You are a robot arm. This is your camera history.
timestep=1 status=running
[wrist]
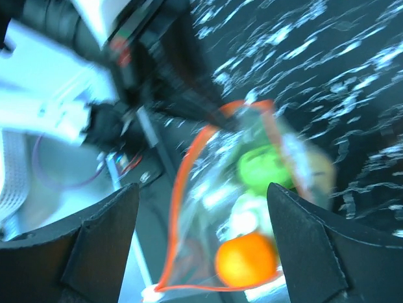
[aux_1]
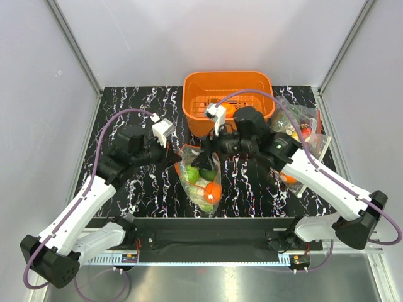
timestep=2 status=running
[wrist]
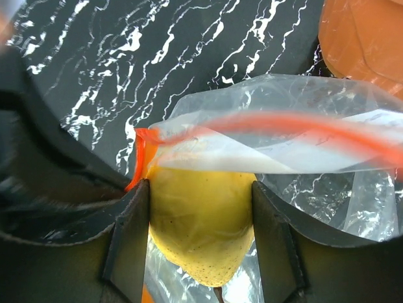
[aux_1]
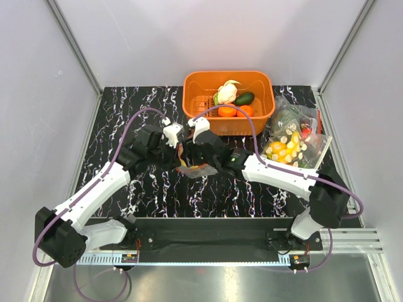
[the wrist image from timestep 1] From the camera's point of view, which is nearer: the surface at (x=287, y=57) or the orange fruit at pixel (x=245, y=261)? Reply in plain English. That's the orange fruit at pixel (x=245, y=261).
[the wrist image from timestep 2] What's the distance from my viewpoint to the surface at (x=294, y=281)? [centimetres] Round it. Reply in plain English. It's 7 centimeters away.
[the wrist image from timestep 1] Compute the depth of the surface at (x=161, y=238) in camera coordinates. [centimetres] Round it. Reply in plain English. About 49 centimeters.
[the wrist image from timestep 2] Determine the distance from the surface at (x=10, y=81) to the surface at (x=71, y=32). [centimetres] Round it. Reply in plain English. I'd say 41 centimeters.
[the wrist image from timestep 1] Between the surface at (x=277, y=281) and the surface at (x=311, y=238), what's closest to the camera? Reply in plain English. Going with the surface at (x=311, y=238).
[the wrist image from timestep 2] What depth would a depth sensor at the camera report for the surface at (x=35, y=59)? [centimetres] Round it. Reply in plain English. The camera is 42 centimeters from the surface at (x=35, y=59).
